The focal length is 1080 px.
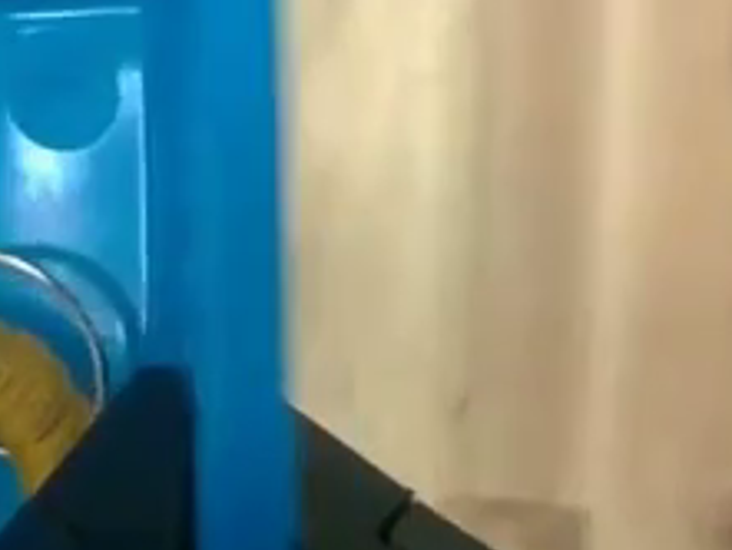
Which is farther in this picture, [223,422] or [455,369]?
[455,369]

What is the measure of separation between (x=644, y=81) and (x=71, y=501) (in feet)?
0.886

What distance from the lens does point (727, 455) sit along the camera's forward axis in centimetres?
31.2

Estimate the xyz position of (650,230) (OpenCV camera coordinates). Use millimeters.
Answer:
(73, -12, 315)

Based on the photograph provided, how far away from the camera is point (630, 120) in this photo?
31.6cm

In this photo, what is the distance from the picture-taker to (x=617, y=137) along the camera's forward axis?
0.316m

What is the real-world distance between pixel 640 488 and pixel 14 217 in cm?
20.3

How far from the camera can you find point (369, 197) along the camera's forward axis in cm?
31.4

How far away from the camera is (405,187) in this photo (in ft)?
1.031

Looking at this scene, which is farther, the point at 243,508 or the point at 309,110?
the point at 309,110

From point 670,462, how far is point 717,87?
0.330ft

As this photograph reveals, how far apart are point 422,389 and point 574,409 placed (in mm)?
40

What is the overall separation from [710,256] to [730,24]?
0.206ft

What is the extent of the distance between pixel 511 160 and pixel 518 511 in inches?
3.77

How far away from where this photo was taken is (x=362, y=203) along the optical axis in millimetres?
314

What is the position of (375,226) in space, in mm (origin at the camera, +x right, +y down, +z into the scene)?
(1, -14, 314)

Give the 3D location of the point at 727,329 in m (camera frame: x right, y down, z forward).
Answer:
(0.091, 0.014, 0.314)

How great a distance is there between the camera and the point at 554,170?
1.034ft

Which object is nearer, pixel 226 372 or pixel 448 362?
pixel 226 372

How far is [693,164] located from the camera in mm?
316

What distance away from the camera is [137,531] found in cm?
6.9
